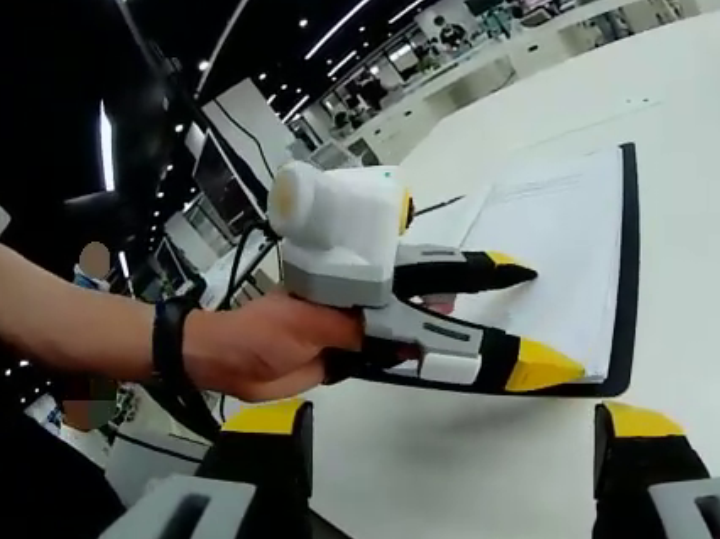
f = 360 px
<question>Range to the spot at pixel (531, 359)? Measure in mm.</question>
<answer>176 millimetres</answer>
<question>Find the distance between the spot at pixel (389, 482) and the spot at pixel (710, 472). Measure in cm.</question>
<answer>21.5 centimetres</answer>
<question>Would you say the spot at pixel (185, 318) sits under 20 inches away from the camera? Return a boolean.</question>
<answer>True</answer>
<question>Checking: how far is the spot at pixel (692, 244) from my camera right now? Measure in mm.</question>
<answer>175 millimetres</answer>
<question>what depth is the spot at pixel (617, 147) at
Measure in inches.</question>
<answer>12.5 inches</answer>
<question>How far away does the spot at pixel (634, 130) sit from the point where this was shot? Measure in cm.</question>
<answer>32.5 centimetres</answer>
